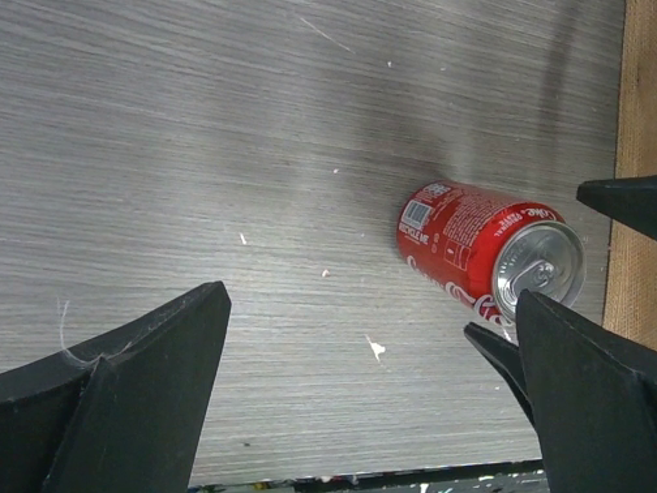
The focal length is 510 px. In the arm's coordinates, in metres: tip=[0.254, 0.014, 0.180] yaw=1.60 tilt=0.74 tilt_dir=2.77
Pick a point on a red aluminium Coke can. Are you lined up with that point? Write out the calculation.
Red aluminium Coke can: at (486, 244)
Going straight down, the gripper lands at: (275, 207)
Gap right in the image ≈ 0.084 m
Gap up in the image ≈ -0.006 m
Image right, in the arm's axes = (cos(yaw), sin(yaw)) = (cos(1.60), sin(1.60)) = (-0.029, 1.000)
Image up, in the arm's axes = (-sin(yaw), cos(yaw)) = (-1.000, -0.029)
Move = gap right · image right + gap up · image up = 0.084 · (-0.029, 1.000) + (-0.006) · (-1.000, -0.029) = (0.004, 0.084) m
Target = tip + move = (0.254, 0.014) + (0.004, 0.084) = (0.258, 0.098) m
Distance to move = √(0.004² + 0.084²) = 0.084 m
Lined up (within 0.02 m)? 0.084 ≥ 0.02, so no
